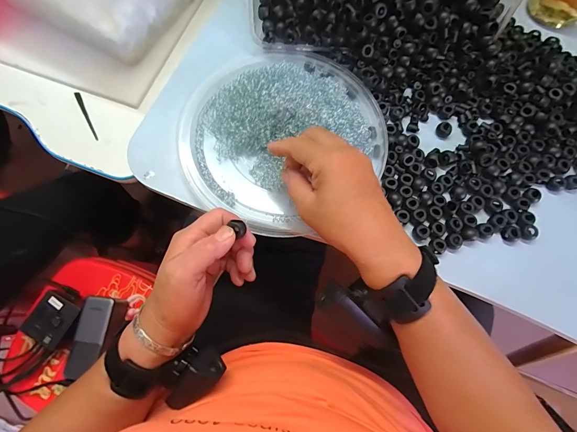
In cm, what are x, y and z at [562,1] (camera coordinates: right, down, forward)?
(38.5, -30.2, 44.4)

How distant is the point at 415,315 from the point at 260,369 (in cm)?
17.0

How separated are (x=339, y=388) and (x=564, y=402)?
1.562 feet

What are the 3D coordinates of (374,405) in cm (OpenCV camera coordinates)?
(8.7, 19.1, 32.0)

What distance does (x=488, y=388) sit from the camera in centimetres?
24.1

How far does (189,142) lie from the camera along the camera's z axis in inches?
14.38

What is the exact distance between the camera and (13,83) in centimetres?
47.5

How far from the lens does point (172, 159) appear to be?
0.363 meters

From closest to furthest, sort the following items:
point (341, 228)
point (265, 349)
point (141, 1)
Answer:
point (341, 228), point (265, 349), point (141, 1)

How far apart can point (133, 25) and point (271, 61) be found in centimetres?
21.3

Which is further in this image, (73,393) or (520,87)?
(520,87)

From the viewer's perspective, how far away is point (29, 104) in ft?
1.569

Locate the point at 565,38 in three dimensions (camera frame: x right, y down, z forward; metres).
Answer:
(0.401, -0.257, 0.457)

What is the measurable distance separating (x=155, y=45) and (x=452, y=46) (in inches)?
16.61

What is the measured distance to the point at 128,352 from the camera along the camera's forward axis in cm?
26.9

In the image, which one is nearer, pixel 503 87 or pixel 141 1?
pixel 503 87

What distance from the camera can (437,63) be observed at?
1.305 ft

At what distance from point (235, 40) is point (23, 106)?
0.349m

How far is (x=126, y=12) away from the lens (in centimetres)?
42.3

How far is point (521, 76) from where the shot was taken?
1.316 feet

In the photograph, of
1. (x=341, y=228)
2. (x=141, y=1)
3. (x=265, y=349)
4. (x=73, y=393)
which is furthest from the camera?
(x=141, y=1)

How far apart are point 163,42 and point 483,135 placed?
0.478 meters

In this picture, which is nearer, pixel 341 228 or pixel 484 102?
pixel 341 228
